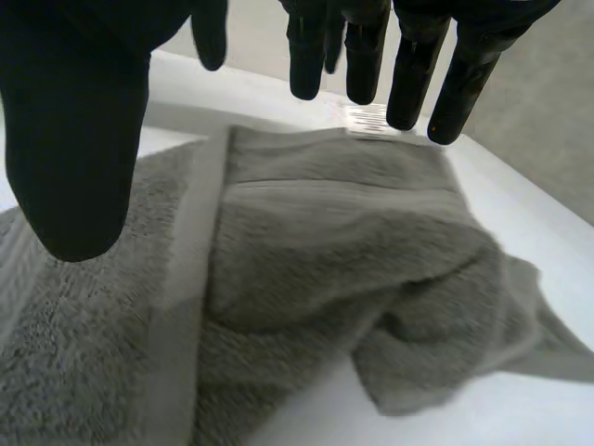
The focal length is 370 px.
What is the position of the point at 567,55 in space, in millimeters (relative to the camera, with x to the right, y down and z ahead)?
(497, -298, 657)

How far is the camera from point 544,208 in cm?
61.7

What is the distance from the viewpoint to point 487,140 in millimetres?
785

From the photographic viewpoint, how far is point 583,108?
631 millimetres

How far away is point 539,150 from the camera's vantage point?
2.270ft

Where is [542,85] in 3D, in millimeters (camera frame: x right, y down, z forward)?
(476, -256, 692)

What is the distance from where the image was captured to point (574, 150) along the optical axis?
2.105 feet

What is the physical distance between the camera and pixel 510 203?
1.971 feet

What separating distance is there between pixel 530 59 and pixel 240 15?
566 mm

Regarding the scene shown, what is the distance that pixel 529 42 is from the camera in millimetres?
716

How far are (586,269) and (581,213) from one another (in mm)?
177

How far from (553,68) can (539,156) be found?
0.538ft

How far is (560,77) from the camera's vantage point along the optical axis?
0.666m

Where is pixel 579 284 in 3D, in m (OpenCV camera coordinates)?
(0.369, 0.084, 0.467)

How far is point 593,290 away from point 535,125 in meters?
0.370

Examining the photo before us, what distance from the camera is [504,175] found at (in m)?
0.688
